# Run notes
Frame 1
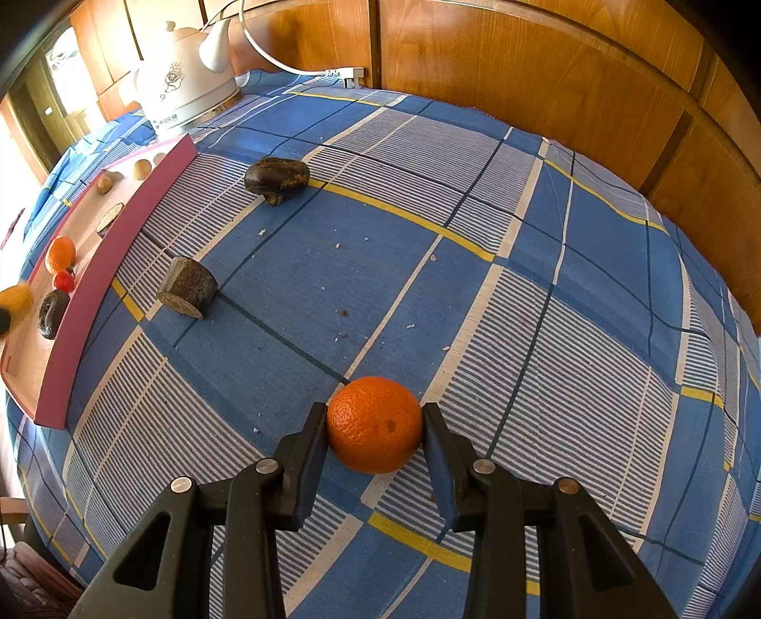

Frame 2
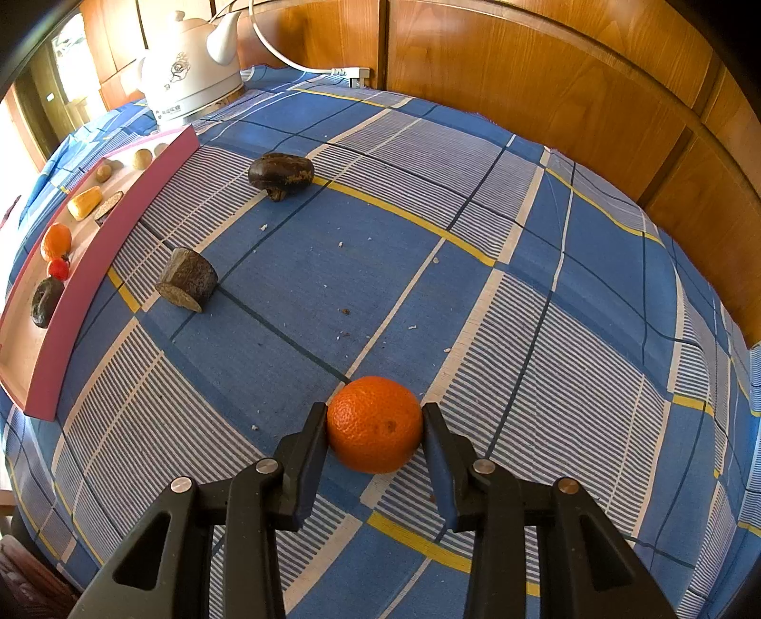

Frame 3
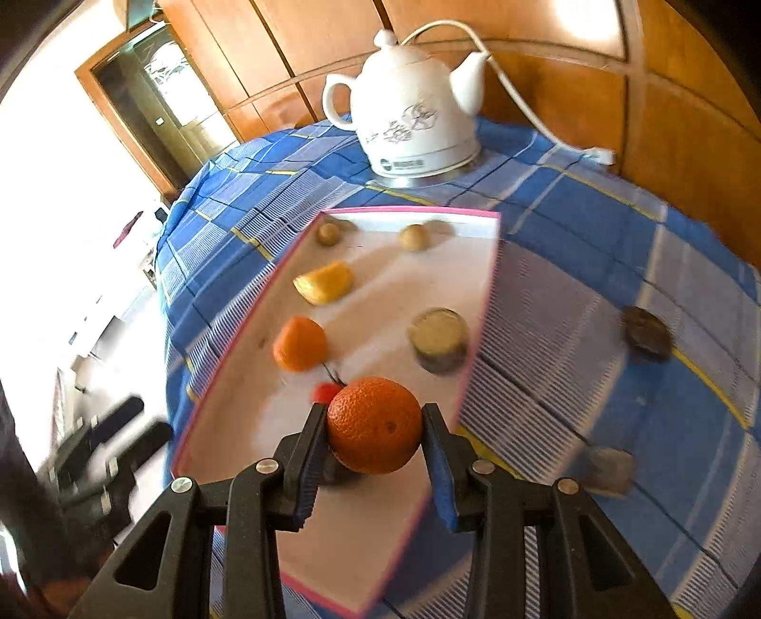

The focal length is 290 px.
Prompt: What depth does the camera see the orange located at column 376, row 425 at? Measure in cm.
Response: 10.0 cm

